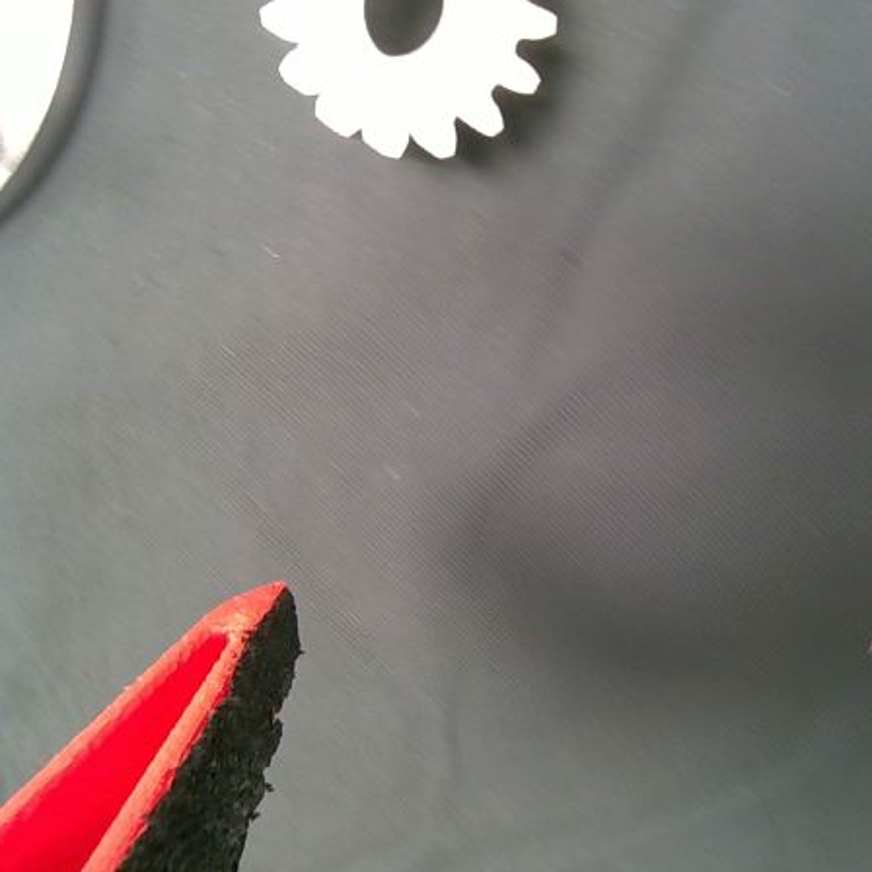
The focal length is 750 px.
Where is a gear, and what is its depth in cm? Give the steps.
Location: (398, 98)
Edges: (285, 57), (518, 57)
Size in pixels = 518 - 285 = 233 px
Real size ~ 4.1 cm
Distance from the camera = focal length * real size / size in pixels = 750 * 4.1 / 233 = 13.2 cm
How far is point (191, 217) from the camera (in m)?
0.15
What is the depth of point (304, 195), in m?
0.14
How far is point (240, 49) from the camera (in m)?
0.14
